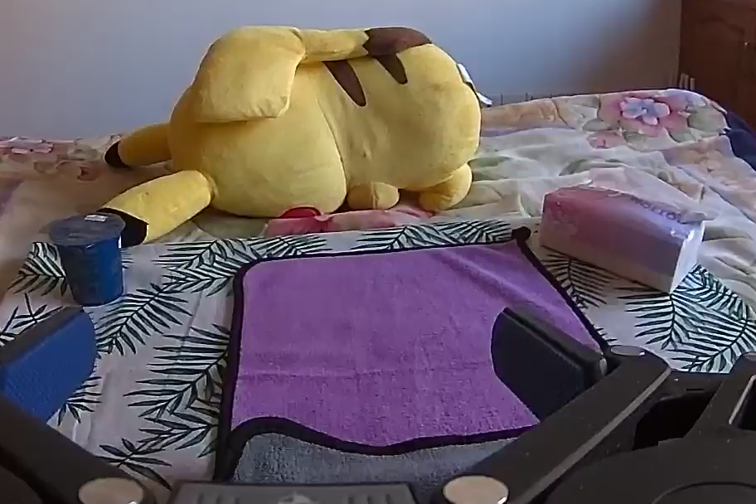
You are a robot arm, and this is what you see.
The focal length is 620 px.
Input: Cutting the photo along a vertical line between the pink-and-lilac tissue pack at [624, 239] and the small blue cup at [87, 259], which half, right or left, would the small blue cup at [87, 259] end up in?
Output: left
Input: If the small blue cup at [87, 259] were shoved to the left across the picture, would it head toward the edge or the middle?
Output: the edge
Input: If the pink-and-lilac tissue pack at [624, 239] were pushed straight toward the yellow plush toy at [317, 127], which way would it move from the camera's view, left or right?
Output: left
